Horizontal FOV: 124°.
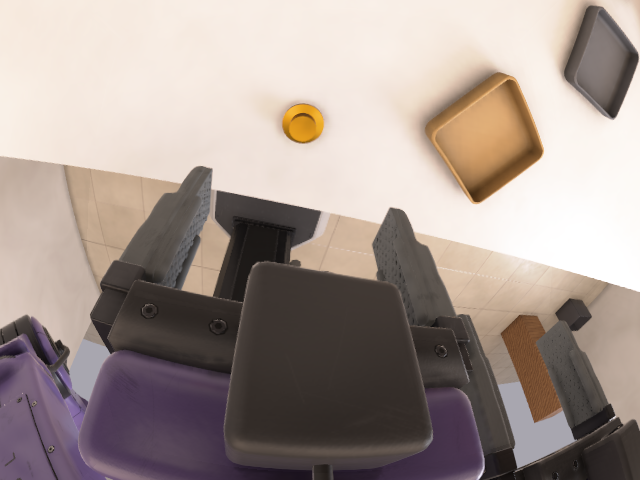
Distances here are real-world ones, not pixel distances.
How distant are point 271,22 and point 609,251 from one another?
63.0 centimetres

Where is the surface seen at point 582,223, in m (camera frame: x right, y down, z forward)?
(0.391, -0.025, 0.319)

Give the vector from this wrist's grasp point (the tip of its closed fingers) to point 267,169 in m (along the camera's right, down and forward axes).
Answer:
(-0.038, -0.049, 0.113)

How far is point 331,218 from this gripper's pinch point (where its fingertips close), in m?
1.267

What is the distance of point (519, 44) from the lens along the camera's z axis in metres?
0.186

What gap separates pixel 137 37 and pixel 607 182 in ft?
1.903

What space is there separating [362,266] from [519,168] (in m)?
1.399

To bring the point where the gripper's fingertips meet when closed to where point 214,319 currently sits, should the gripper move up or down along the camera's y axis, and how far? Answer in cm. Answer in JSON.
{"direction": "down", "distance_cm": 3.6}

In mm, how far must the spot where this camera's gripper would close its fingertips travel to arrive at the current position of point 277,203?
927

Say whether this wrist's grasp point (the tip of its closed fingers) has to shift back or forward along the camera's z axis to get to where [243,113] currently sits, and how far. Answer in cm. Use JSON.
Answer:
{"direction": "forward", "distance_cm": 7.8}

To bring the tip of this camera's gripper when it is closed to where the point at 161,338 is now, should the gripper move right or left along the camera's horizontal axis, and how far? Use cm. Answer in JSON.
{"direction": "left", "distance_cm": 2.4}

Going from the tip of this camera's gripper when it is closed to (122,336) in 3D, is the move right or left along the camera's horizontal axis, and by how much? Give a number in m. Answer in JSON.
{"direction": "left", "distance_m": 0.033}

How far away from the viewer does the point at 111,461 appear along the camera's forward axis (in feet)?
0.111

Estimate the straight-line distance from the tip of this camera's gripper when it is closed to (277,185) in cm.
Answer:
13.3

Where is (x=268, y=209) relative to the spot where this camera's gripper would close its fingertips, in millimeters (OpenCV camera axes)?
(-179, -96, 924)

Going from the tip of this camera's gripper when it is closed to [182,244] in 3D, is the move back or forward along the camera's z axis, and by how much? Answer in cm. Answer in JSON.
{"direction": "back", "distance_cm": 4.7}

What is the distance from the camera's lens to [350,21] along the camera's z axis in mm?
187

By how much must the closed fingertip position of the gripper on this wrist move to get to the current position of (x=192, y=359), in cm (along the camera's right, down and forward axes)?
(-1.6, 4.3, -10.0)

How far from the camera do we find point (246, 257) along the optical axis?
0.962 meters

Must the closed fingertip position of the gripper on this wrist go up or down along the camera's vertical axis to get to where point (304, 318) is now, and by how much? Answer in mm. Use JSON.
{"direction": "down", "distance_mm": 30}
